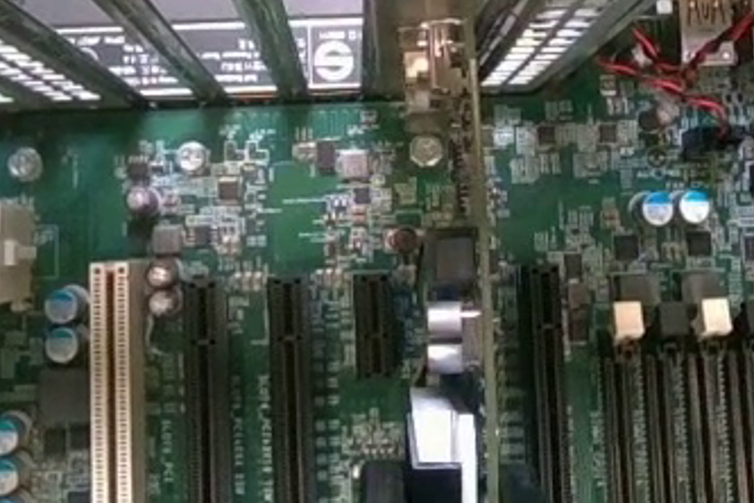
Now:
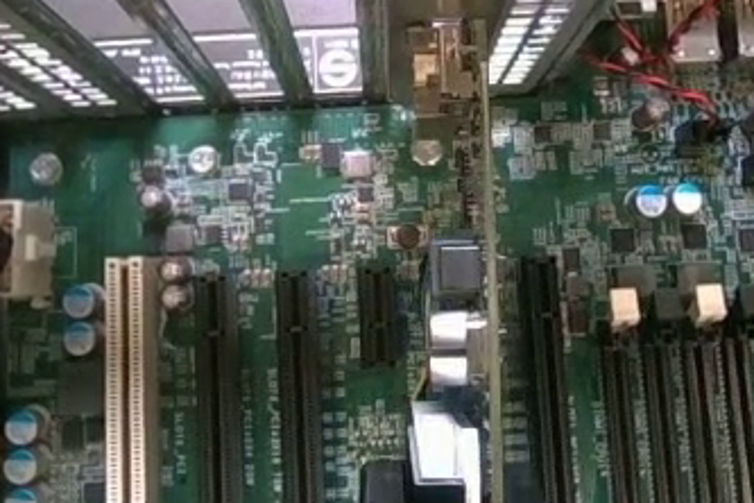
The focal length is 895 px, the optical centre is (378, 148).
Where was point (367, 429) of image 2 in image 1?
[361, 437]
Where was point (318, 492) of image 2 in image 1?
[310, 502]
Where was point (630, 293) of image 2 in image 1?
[634, 307]
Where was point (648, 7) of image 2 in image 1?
[663, 9]
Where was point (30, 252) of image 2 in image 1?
[9, 257]
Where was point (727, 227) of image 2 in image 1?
[733, 234]
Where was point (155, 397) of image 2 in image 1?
[141, 404]
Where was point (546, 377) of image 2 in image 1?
[545, 388]
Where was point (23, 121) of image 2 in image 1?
[1, 113]
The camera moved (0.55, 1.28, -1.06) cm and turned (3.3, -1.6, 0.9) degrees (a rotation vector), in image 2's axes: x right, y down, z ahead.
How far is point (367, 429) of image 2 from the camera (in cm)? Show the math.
Same point in image 1: (361, 437)
Lens distortion: small
Corrected for the turn = (361, 437) rotated by (-3.3, 1.6, -0.9) degrees = (391, 495)
Parallax in y = 495 - 429 = 66 px
Pixels from centre = 495 - 148 = 347 px
Depth = (focal length * move down - pixels from centre * move ahead) / parallax = (895 * 1.28 - 347 * (-1.06)) / 66 = (1145.6 - (-367.82)) / 66 = 1513.42 / 66 = 22.9 cm
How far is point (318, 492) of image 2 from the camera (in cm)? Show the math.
Same point in image 1: (310, 502)
Lens distortion: small
Corrected for the turn = (310, 502) rotated by (-3.3, 1.6, -0.9) degrees = (340, 563)
Parallax in y = 563 - 492 = 71 px
Pixels from centre = 563 - 148 = 415 px
Depth = (focal length * move down - pixels from centre * move ahead) / parallax = (895 * 1.28 - 415 * (-1.06)) / 71 = (1145.6 - (-439.9)) / 71 = 1585.5 / 71 = 22.3 cm
